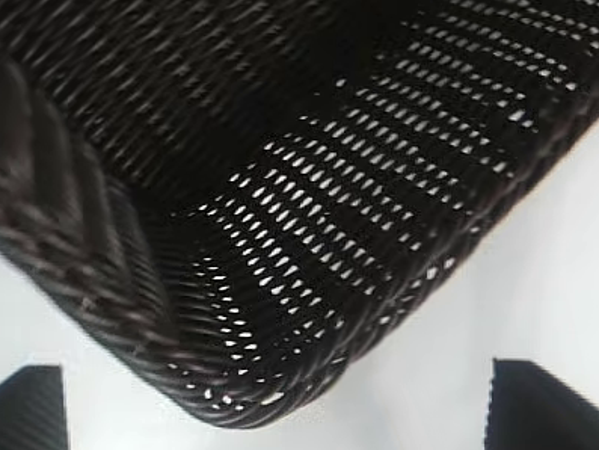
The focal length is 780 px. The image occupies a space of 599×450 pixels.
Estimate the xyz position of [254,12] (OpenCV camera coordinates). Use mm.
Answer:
(-18, -86, 318)

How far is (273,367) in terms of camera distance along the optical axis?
26.0cm

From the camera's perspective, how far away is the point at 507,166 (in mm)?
289

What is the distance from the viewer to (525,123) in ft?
0.98

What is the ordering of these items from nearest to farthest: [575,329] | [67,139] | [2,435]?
[2,435] → [67,139] → [575,329]

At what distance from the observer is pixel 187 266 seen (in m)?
0.29

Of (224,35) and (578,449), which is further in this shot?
(224,35)

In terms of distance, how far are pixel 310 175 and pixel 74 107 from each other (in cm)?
9.6

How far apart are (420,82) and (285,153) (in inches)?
2.53

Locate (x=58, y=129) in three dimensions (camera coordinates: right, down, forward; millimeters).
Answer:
(-83, -33, 267)

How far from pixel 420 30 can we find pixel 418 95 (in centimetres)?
4.0

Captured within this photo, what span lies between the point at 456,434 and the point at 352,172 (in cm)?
24.6

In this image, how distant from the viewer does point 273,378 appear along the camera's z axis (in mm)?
257

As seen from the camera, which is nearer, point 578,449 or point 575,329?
point 578,449

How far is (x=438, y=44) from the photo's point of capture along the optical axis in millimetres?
342

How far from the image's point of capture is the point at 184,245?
0.30 m

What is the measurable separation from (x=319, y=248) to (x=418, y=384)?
0.20 meters

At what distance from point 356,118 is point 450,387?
0.702 feet

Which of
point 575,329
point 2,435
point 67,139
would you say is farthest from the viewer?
point 575,329

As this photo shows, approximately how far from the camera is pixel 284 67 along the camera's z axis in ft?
1.09

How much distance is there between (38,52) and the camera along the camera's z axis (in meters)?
0.28

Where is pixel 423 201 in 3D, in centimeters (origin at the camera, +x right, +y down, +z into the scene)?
(4.6, -0.9, 29.2)

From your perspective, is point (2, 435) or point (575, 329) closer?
point (2, 435)
